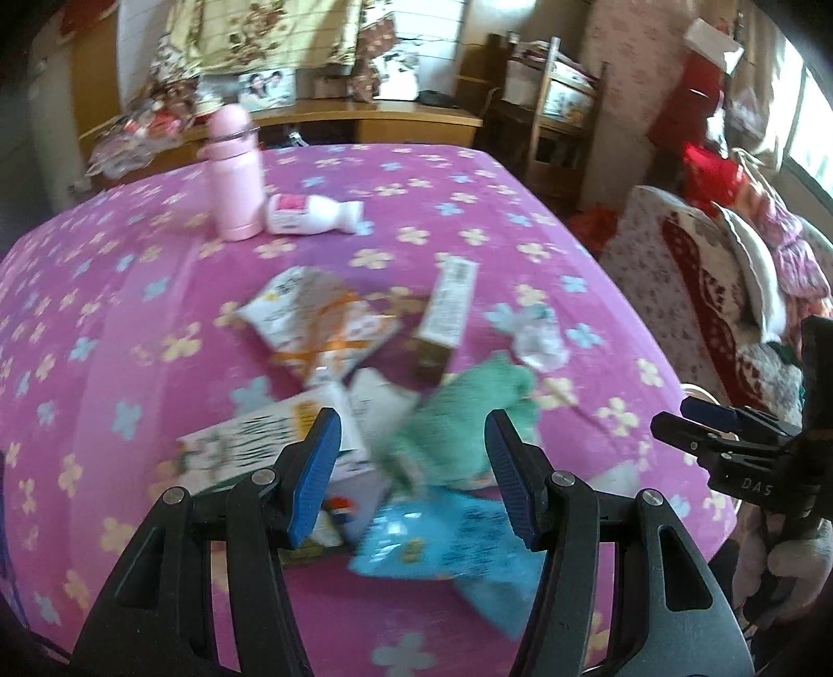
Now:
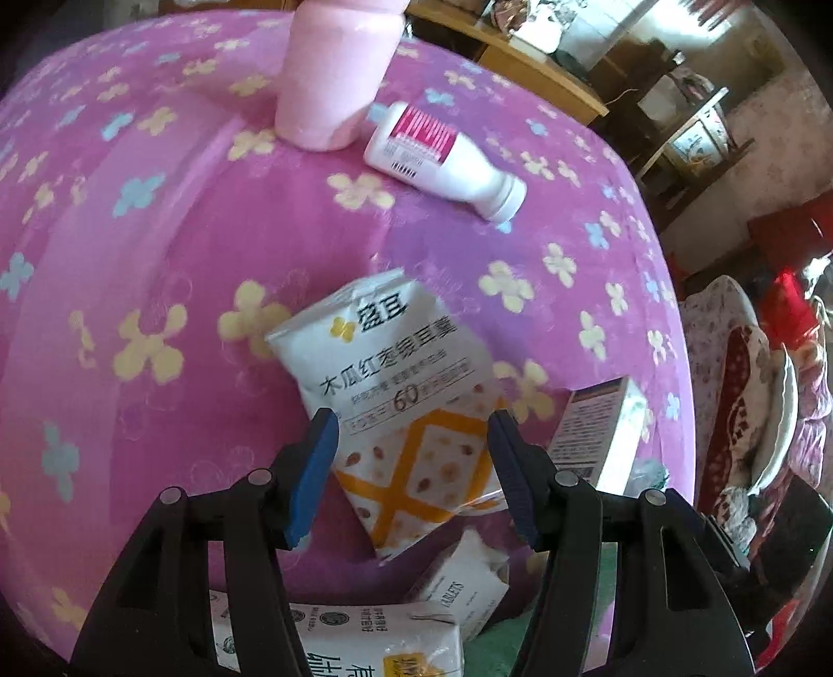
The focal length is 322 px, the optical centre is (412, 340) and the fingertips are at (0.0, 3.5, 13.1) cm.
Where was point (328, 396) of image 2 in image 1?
[269, 325]
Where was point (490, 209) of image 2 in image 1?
[348, 226]
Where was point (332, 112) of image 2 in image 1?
[244, 215]
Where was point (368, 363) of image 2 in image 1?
[284, 305]
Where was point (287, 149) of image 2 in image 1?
[230, 243]
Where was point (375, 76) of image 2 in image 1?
[257, 187]
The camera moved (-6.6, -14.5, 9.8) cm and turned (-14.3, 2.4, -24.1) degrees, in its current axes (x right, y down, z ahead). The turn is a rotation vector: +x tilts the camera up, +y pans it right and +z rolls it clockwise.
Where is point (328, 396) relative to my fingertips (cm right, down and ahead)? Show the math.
Same point in image 1: (269, 325)
Lens distortion: small
With the camera's turn undone = (269, 325) rotated by (14.3, -2.4, 24.1) degrees = (280, 176)
Parallax in y = 176 - 396 = -220 px
Pixels from centre = 176 - 340 = -164 px
Depth = (focal length · move down - pixels from centre · move ahead) / parallax = (322 · (-14.5) - (-164) · 9.8) / (-220) = (-4669 - (-1607.2)) / (-220) = -3061.8 / (-220) = 13.9 cm
Right of the camera ≈ -3.8 cm
Down from the camera ≈ 2.5 cm
From the fingertips = (right, down, depth) - fingertips = (-3.8, 2.5, 13.9) - (0.0, 3.5, 13.1) = (-3.8, -1.0, 0.8) cm
Between the fingers? maybe
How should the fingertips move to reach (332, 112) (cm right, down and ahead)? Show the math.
Same point in image 1: (244, 215)
Lens distortion: too large to triangulate
Estimated depth ≈ 16.1 cm
Right of the camera ≈ -5.0 cm
Down from the camera ≈ -14.4 cm
From the fingertips = (right, down, depth) - fingertips = (-5.0, -14.4, 16.1) - (0.0, 3.5, 13.1) = (-5.0, -17.9, 3.0) cm
Between the fingers? no
